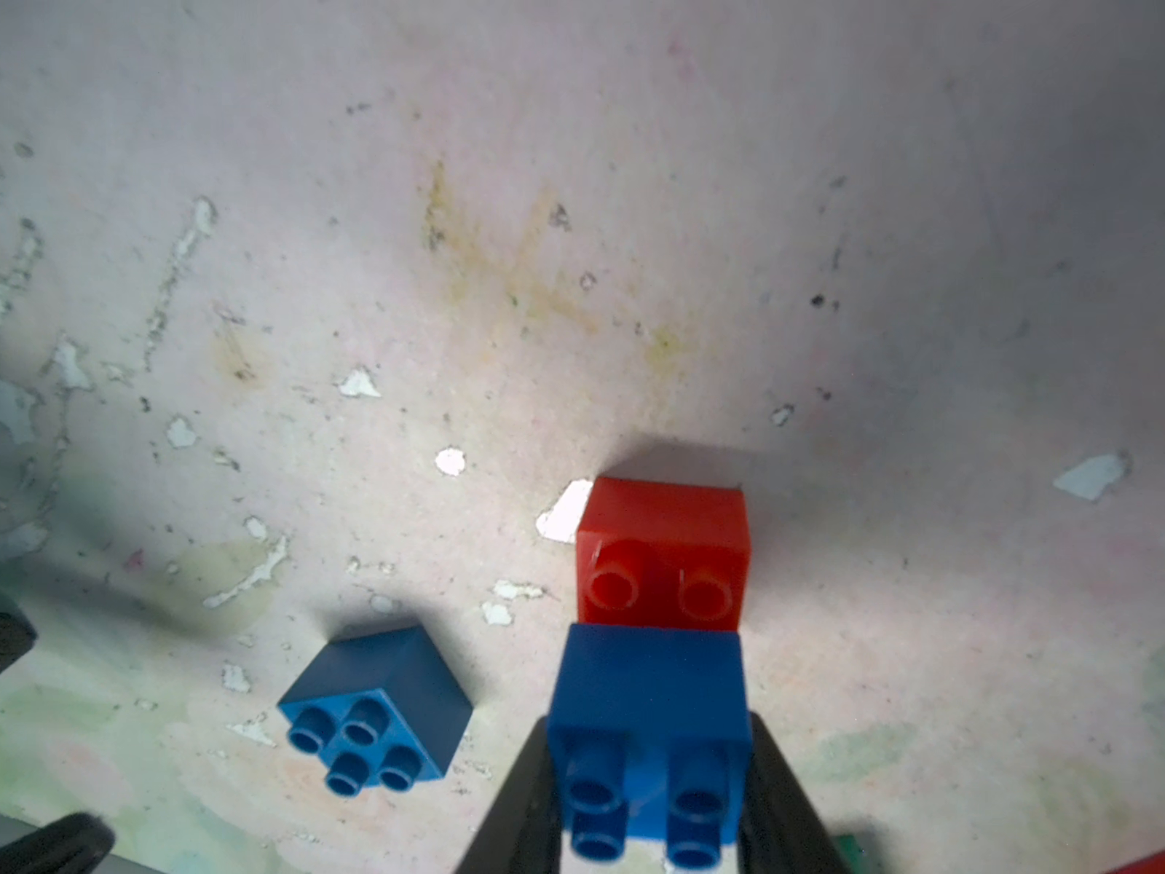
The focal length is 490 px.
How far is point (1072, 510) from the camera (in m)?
0.10
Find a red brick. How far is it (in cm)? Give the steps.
Position in the image: (665, 552)
Opposite edges: (575, 548), (749, 562)
Apparent size = sqrt((749 - 575)^2 + (562 - 548)^2) = 175 px
Physical size: about 3.1 cm
Depth = focal length * physical size / apparent size = 490 * 3.1 / 175 = 8.7 cm
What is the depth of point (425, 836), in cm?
17.5
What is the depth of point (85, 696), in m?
0.16
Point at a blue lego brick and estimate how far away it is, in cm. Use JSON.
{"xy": [650, 719], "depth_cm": 7.5}
